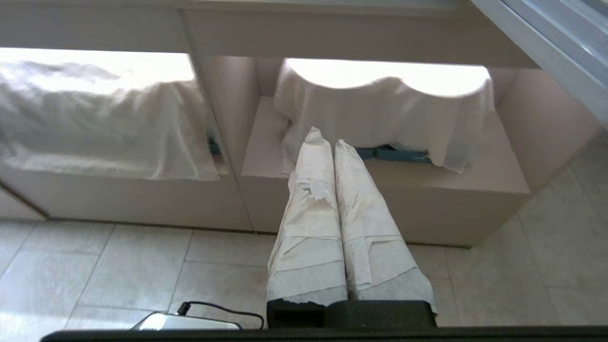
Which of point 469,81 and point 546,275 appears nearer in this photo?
point 469,81

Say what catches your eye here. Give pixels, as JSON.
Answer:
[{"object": "cable", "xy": [223, 311]}]

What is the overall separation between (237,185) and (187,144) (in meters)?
0.185

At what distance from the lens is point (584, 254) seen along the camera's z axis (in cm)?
119.8

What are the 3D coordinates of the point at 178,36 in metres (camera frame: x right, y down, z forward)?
(-0.226, -0.237, 0.542)

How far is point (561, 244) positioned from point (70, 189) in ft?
6.033

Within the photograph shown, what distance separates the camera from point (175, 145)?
85.8 cm

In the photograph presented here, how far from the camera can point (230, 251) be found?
3.854ft

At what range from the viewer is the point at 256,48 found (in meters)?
0.549

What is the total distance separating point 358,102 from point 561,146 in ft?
1.694

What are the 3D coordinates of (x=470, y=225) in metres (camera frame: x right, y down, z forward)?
(0.555, 0.187, 1.037)

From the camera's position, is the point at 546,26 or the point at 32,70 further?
the point at 32,70

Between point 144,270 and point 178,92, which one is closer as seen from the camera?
point 178,92

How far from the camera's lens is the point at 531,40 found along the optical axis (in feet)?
1.075

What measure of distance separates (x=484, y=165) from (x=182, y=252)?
42.82 inches

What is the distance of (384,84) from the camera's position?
29.15 inches

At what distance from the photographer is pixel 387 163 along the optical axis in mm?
904

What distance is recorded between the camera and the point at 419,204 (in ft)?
3.093
